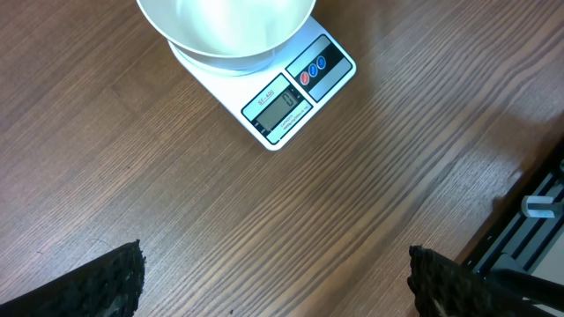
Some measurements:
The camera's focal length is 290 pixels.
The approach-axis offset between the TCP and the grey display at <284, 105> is 25.3 centimeters.
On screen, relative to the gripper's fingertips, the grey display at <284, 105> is higher.
